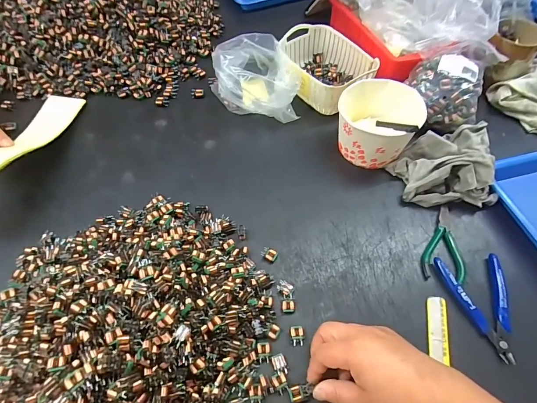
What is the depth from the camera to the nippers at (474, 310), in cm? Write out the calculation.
Edge pixels: (432, 260), (514, 364)
Physical size parallel to the image plane ≈ 15.4 cm
Size in the image = sqrt((514 - 432)^2 + (364 - 260)^2) = 132 px
Focal length ≈ 320 px
Distance = focal length * physical size / size in the image = 320 * 15.4 / 132 = 37.3 cm
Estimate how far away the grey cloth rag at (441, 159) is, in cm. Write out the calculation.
Edge pixels: (384, 167), (494, 166)
Physical size parallel to the image plane ≈ 15.9 cm
Size in the image = sqrt((494 - 384)^2 + (167 - 166)^2) = 110 px
Distance = focal length * physical size / size in the image = 320 * 15.9 / 110 = 46.3 cm
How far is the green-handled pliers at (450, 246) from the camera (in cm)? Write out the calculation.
Edge pixels: (440, 208), (462, 284)
Physical size parallel to the image plane ≈ 10.3 cm
Size in the image = sqrt((462 - 440)^2 + (284 - 208)^2) = 79 px
Distance = focal length * physical size / size in the image = 320 * 10.3 / 79 = 41.7 cm
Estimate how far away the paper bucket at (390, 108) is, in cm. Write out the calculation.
Edge pixels: (380, 78), (380, 168)
Physical size parallel to the image plane ≈ 13.5 cm
Size in the image = 168 - 78 = 90 px
Distance = focal length * physical size / size in the image = 320 * 13.5 / 90 = 48.0 cm
